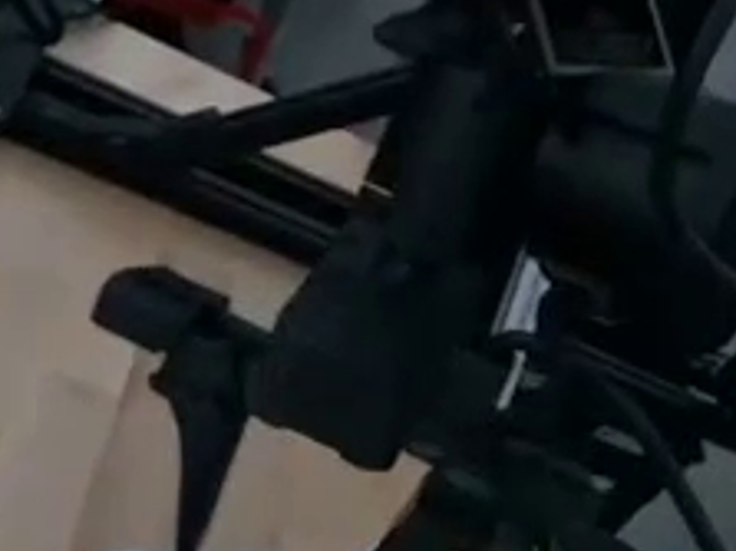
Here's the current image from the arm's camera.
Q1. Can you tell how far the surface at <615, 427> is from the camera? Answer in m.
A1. 0.751

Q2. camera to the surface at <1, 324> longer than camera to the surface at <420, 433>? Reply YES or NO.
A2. YES

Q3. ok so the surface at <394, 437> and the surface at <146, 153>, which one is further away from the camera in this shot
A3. surface at <146, 153>

